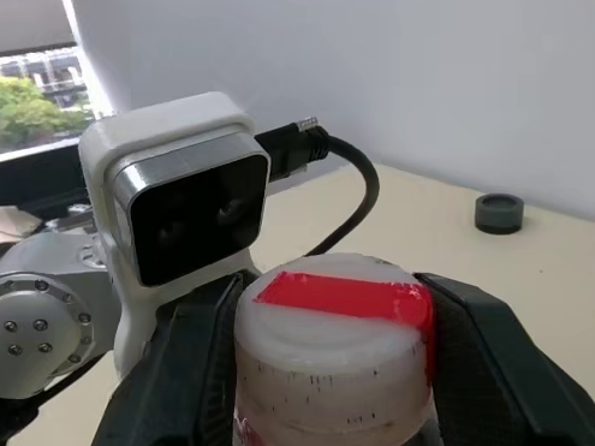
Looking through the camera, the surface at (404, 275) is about 9.3 centimeters away.
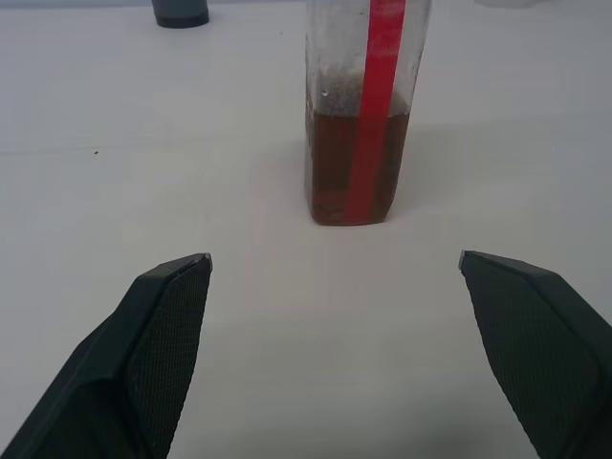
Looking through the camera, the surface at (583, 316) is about 6.5 centimeters away.
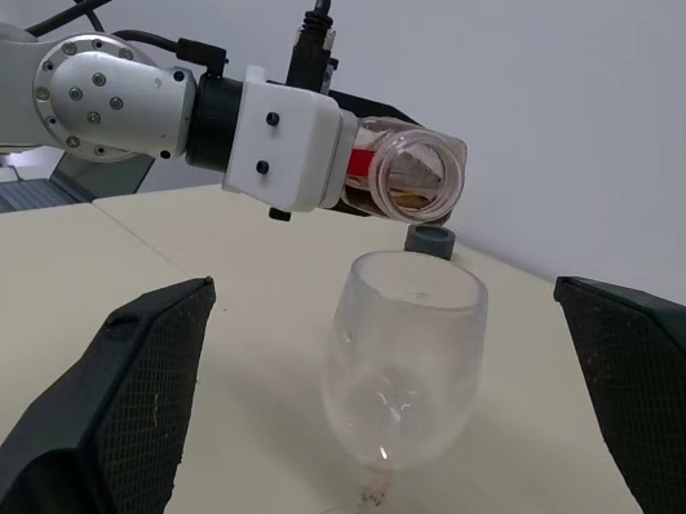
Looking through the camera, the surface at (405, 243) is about 68.2 centimeters away.
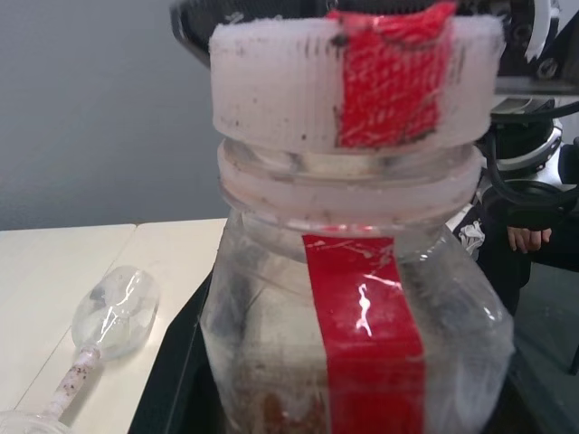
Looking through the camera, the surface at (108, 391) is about 30.8 centimeters away.
